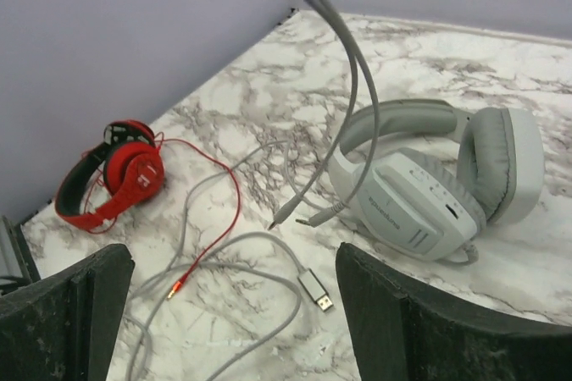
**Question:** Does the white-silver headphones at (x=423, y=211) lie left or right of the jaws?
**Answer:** right

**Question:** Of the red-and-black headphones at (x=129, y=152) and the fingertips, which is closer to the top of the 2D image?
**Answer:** the red-and-black headphones at (x=129, y=152)

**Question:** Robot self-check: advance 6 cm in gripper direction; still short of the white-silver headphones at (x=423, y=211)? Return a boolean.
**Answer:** true

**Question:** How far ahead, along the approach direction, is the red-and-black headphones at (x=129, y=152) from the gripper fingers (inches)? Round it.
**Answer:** 12 in

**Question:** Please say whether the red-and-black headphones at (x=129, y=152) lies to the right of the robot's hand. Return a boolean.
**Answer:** false

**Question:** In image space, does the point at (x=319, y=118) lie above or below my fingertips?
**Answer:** above

